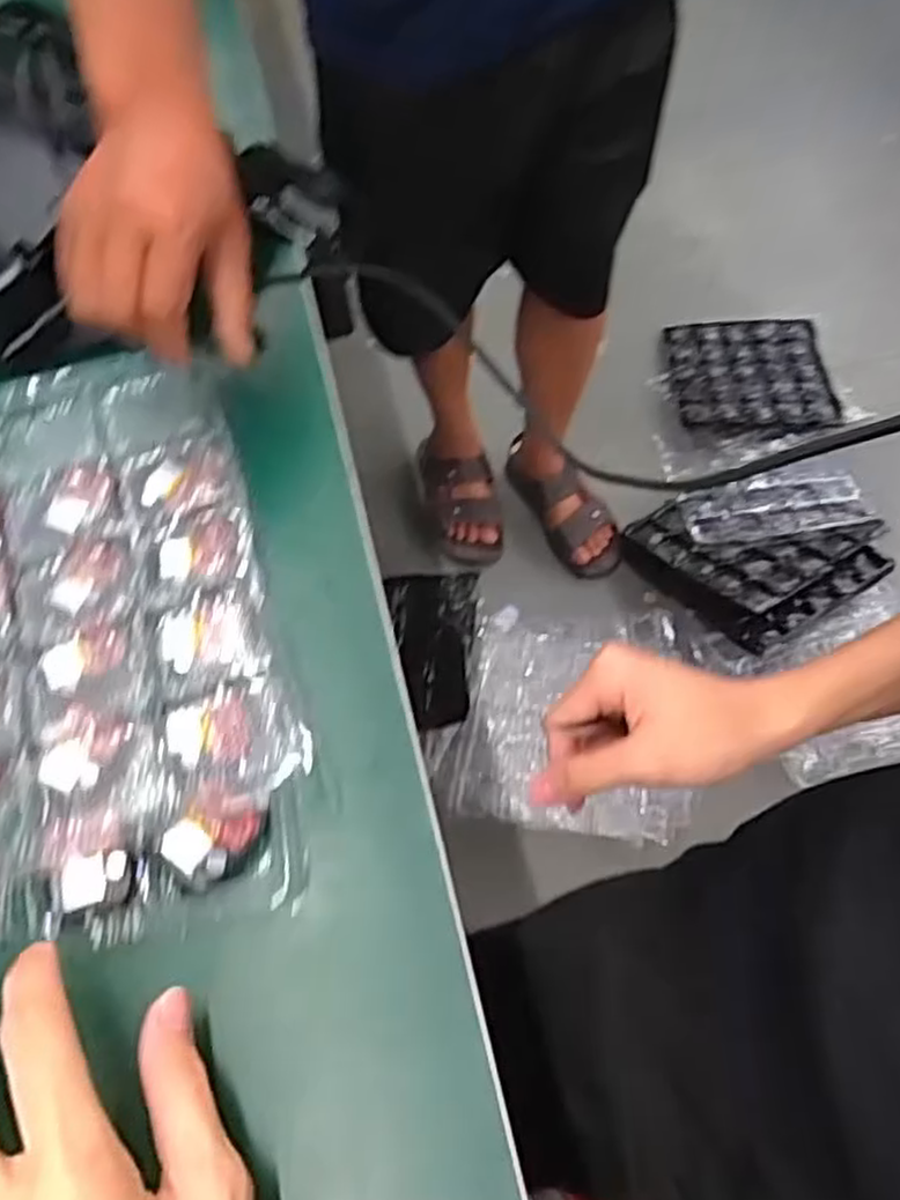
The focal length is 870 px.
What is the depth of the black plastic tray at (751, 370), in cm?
138.5
